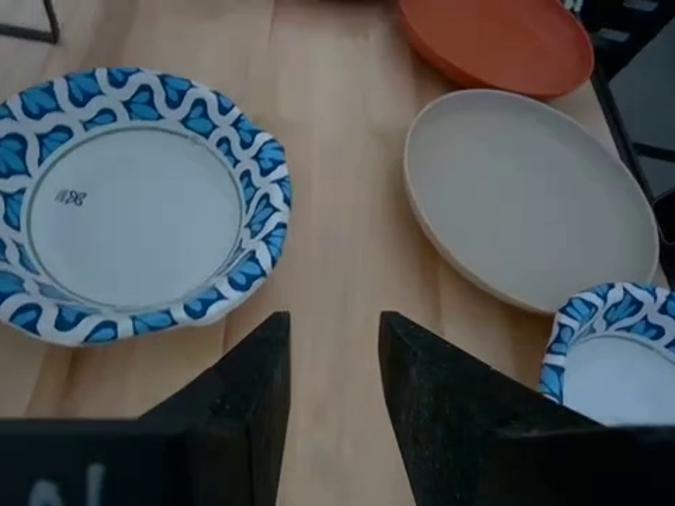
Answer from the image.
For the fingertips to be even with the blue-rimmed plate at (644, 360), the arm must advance 16.5 cm.
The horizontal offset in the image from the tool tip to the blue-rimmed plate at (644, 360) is 22.0 cm to the right.
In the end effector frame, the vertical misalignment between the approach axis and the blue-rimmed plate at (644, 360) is 11.2 cm down.
